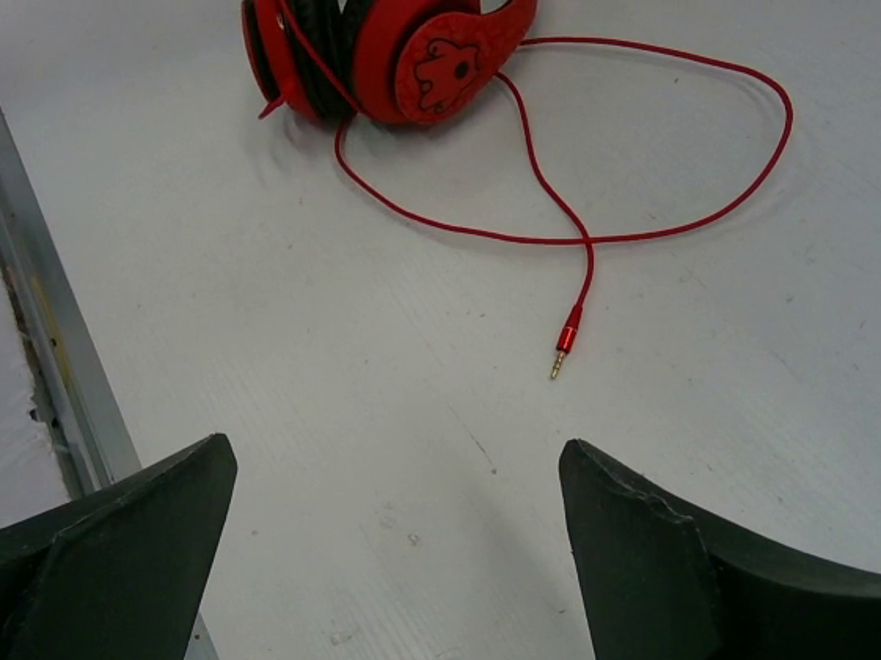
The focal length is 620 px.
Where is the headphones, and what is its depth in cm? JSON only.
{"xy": [398, 62], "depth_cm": 31.6}
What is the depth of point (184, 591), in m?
0.120
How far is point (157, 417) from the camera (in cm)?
34.4
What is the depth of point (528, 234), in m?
0.330
